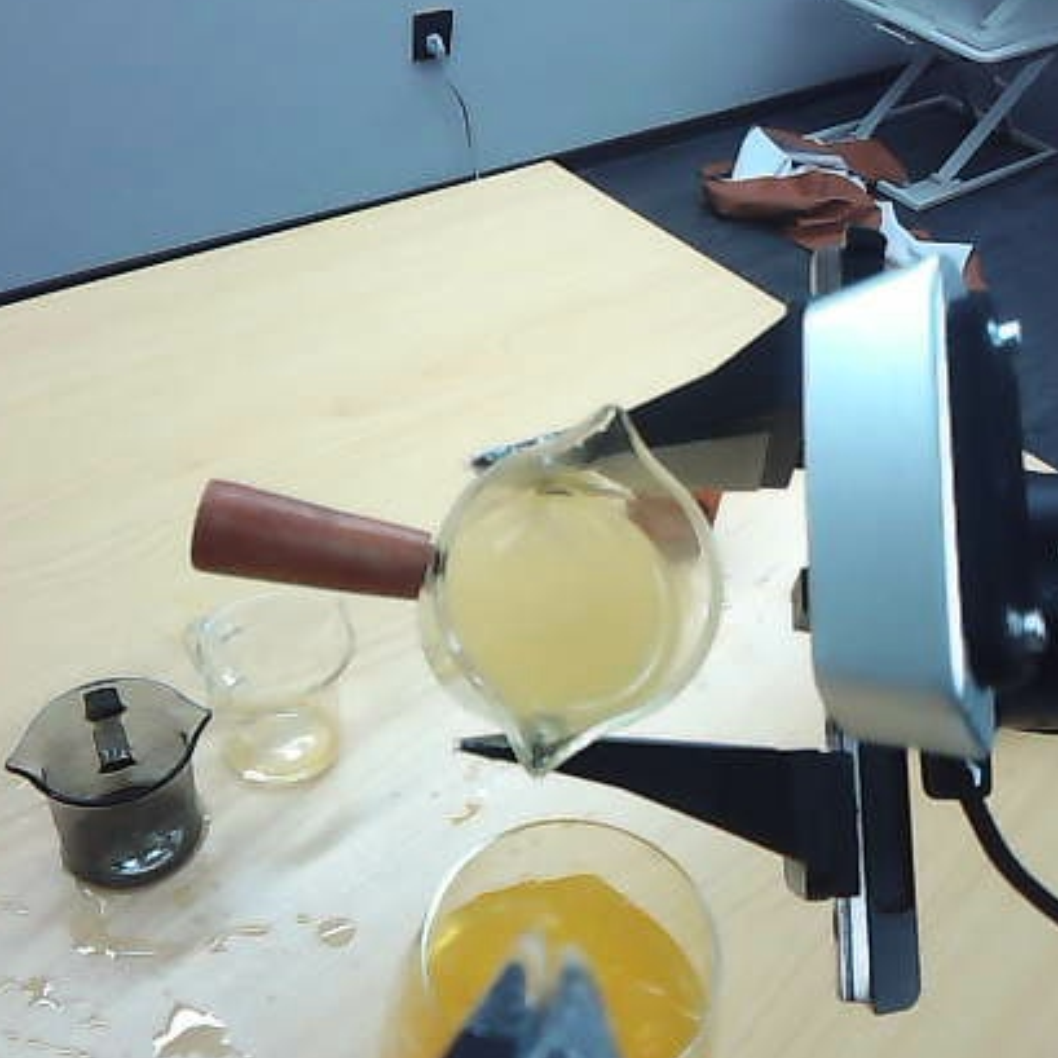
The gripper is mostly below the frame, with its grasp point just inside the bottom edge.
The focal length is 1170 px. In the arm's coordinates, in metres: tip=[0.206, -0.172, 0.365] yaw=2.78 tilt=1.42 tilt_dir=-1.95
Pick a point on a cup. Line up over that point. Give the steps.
Cup: pixel (570, 598)
Spot straight below the gripper: below the picture
Gap right in the picture ≈ -0.002 m
Gap up in the picture ≈ 0.133 m
Picture right, in the arm's axes = (cos(yaw), sin(yaw)) = (cos(2.78), sin(2.78)) = (-0.935, 0.354)
Picture up, in the arm's axes = (-sin(yaw), cos(yaw)) = (-0.354, -0.935)
Move = gap right × picture right + gap up × picture up = -0.002 × (-0.935, 0.354) + 0.133 × (-0.354, -0.935) = (-0.045, -0.125) m
Target = tip + move = (0.206, -0.172) + (-0.045, -0.125) = (0.161, -0.297) m
Distance to move = √((-0.045)² + (-0.125)²) = 0.133 m
Lined up to begin with (within 0.02 m)? 0.133 ≥ 0.02, so no
